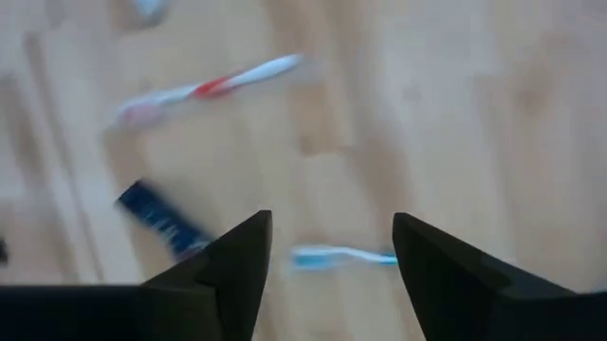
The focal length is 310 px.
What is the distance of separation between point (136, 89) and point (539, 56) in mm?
345

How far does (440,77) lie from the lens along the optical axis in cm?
25.6

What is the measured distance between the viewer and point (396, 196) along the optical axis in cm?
26.5

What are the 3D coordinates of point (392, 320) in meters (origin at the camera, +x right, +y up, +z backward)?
(0.078, -0.131, -0.272)

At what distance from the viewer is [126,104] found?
0.914 ft

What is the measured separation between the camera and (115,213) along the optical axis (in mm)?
286

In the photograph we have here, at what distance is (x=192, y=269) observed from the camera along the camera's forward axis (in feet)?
0.210

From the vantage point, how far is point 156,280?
0.198 feet

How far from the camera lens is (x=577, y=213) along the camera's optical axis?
10.00 inches

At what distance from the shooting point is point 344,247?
0.271m

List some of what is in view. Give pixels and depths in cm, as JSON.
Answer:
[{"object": "blue toothbrush", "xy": [342, 256], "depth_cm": 27.1}]

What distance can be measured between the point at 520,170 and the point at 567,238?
0.229 feet

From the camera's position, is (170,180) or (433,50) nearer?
(433,50)

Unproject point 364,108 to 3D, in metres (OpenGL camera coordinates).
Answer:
(0.051, 0.054, -0.262)

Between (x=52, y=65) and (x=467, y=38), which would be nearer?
(x=467, y=38)

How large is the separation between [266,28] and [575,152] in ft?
0.910

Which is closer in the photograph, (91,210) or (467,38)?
(467,38)

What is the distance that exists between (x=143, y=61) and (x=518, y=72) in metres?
0.321
